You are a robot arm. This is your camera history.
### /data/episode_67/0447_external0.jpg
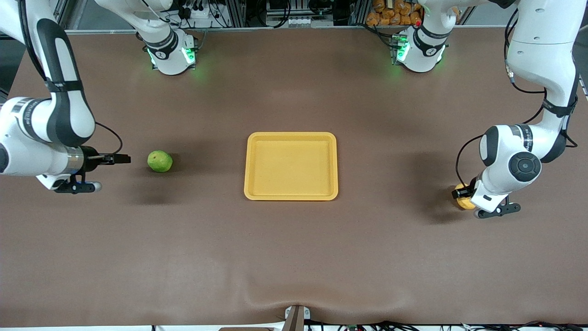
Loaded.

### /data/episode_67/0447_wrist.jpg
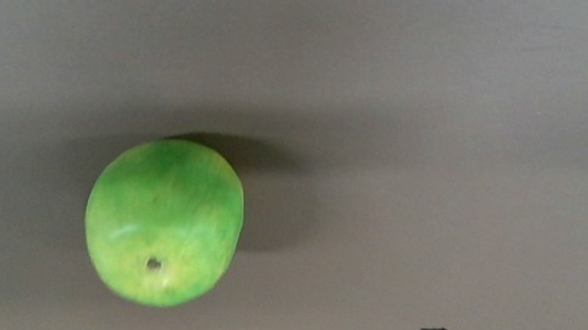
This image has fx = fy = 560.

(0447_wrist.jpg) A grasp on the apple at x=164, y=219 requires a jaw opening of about 3.0 inches.
